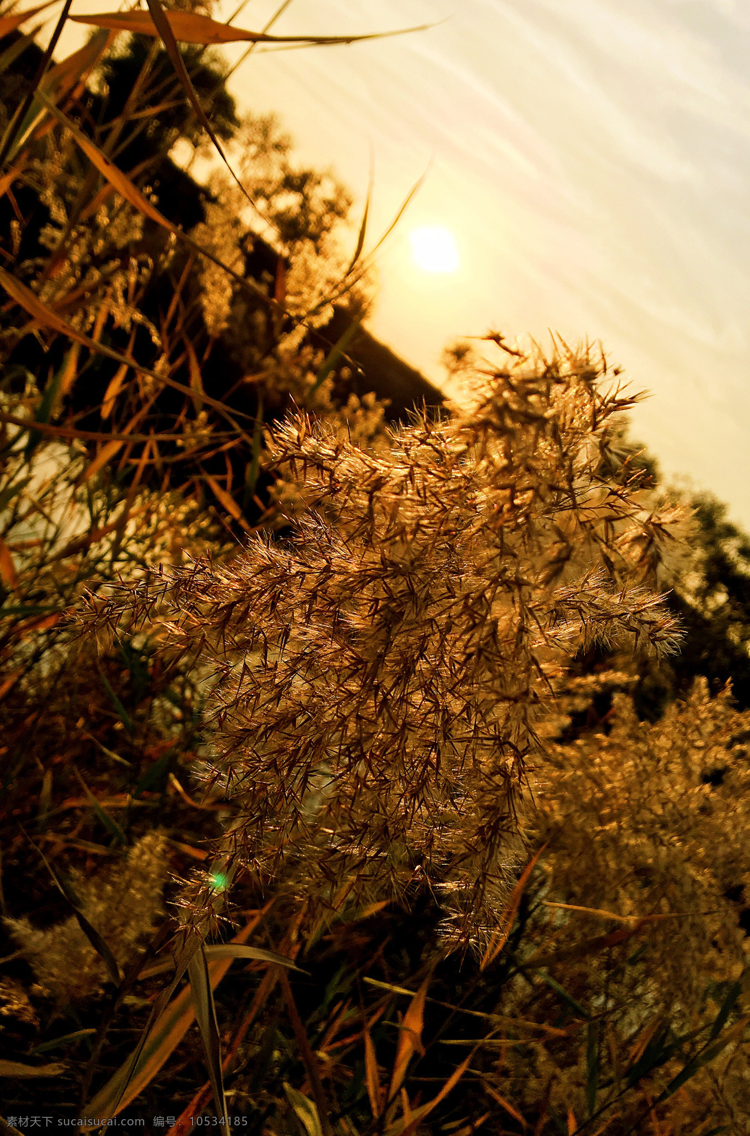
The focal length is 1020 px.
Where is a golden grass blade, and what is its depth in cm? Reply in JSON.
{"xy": [209, 30], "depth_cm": 45.5}
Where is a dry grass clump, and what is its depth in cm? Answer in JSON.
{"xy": [410, 640], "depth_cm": 44.6}
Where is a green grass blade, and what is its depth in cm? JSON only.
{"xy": [208, 1027], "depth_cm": 38.9}
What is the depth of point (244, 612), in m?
0.458
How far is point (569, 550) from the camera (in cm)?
45.3
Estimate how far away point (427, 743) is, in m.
0.454
